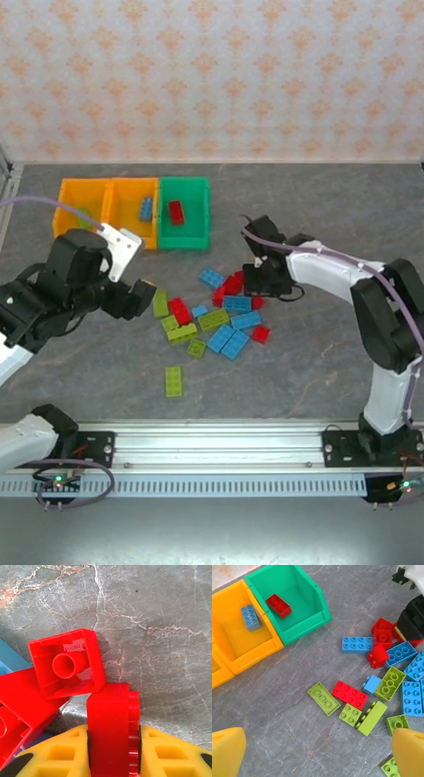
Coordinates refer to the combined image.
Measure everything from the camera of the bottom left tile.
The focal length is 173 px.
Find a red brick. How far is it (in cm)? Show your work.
Location: (113, 737)
Edges: (88, 730), (138, 730)
Apparent size = 138 - 88 = 50 px
Actual size ≈ 2.4 cm
Distance = focal length × actual size / apparent size = 173 × 2.4 / 50 = 8.3 cm
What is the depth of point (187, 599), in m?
0.09
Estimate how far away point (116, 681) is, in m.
0.11
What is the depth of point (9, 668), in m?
0.10
